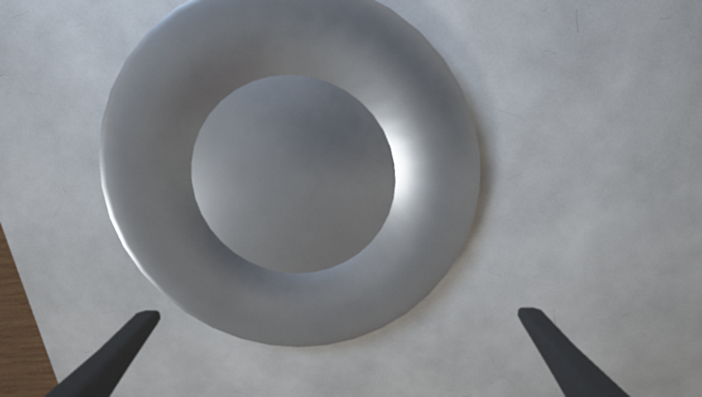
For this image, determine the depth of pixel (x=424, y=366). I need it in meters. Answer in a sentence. From the viewpoint of this photo, pixel (x=424, y=366) is 0.266 m away.
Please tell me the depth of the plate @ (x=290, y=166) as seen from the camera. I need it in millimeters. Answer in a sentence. The distance between the lens and the plate @ (x=290, y=166) is 222 mm.
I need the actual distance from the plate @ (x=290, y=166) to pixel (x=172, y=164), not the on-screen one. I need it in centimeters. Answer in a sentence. The 3D distance between the plate @ (x=290, y=166) and pixel (x=172, y=164) comes to 6.4 cm.
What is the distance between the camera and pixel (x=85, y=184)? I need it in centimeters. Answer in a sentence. From the viewpoint of this photo, pixel (x=85, y=184) is 23.0 cm away.
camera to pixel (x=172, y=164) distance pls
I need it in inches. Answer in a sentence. The camera sees pixel (x=172, y=164) at a depth of 8.6 in.
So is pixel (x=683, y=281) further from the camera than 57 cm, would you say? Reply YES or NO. NO
